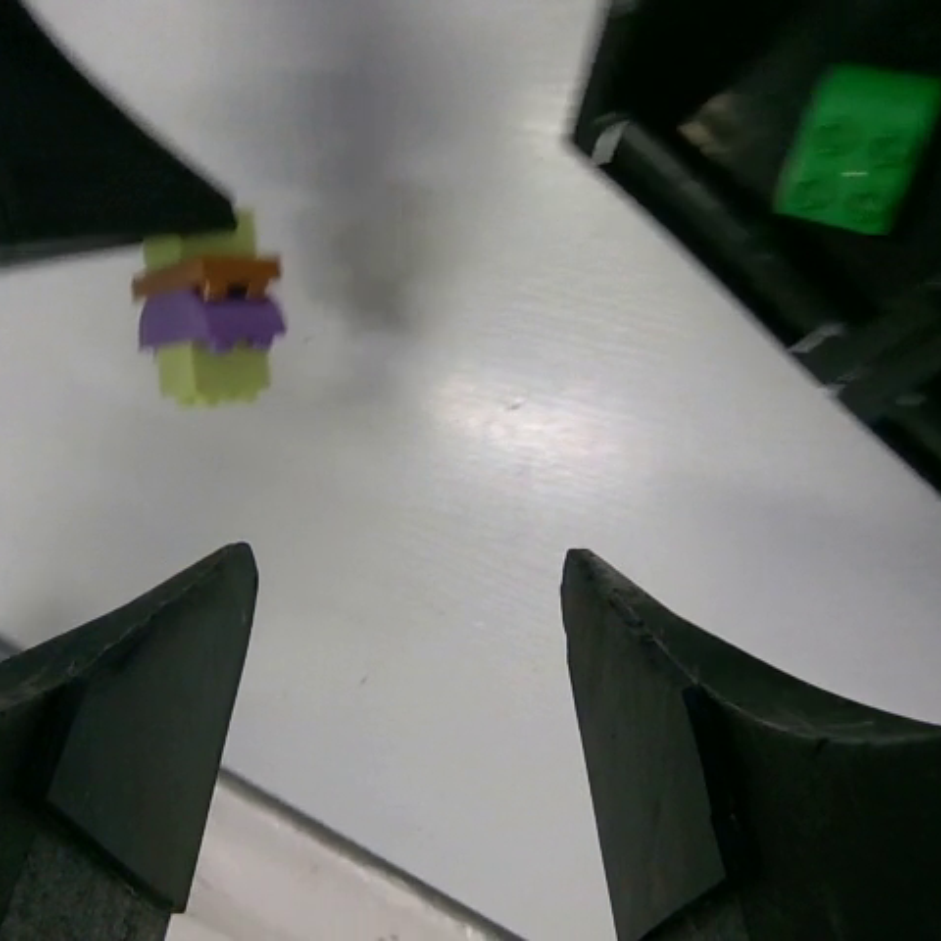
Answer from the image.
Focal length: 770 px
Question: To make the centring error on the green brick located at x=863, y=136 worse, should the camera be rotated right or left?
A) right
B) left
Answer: B)

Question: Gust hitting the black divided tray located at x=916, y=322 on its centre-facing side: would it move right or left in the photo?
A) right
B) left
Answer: A)

